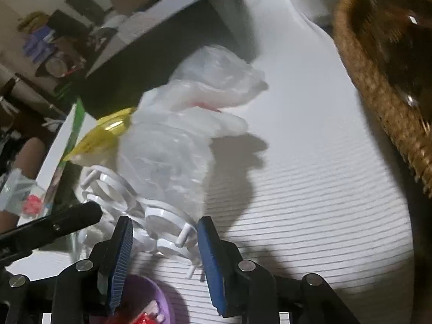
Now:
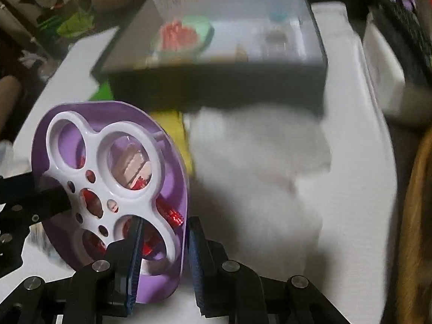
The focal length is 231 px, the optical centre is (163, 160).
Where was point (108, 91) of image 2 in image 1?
[80, 105]
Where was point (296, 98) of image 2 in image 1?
[206, 44]
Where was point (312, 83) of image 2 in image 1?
[206, 22]
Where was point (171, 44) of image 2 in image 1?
hidden
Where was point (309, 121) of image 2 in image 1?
[214, 50]
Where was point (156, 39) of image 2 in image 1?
hidden
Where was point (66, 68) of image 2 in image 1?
[71, 115]
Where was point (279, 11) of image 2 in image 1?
hidden
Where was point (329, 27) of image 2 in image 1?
out of view
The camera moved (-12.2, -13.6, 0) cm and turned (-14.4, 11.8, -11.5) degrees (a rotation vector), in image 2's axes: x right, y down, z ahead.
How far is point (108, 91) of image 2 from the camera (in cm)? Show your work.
In image 1: (80, 105)
Lens distortion: too large to triangulate
Estimated depth ≈ 34.2 cm
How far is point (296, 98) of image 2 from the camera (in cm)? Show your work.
In image 1: (206, 44)
Lens distortion: too large to triangulate
Estimated depth ≈ 24.0 cm
